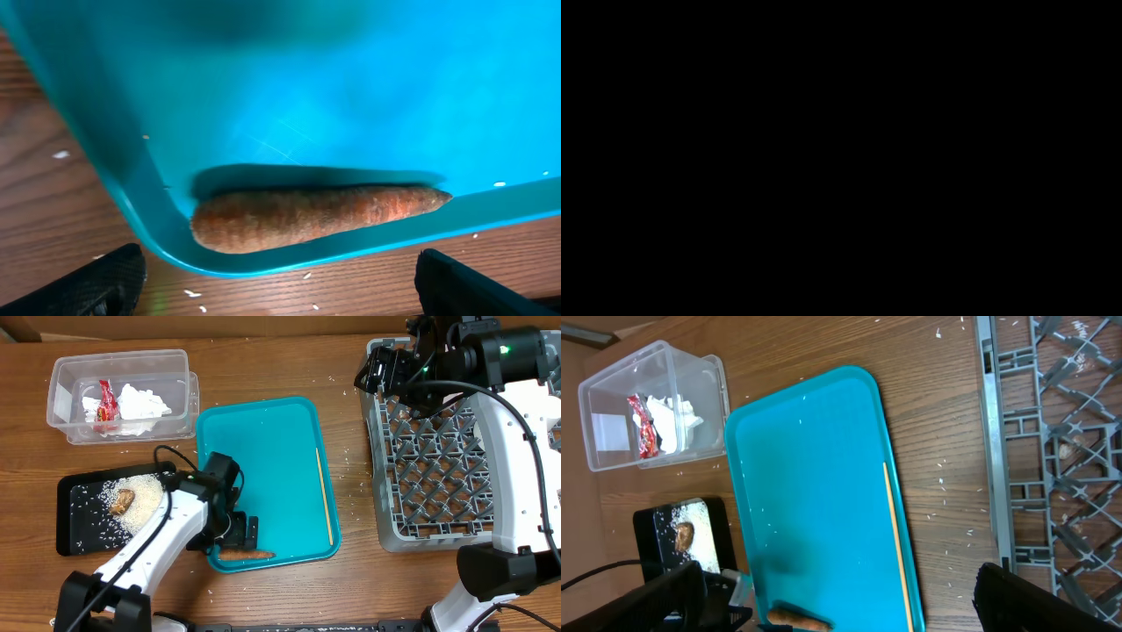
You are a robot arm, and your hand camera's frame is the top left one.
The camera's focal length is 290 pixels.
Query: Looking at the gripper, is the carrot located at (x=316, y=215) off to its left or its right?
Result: Right
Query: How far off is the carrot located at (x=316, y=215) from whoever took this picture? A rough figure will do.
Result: 5 inches
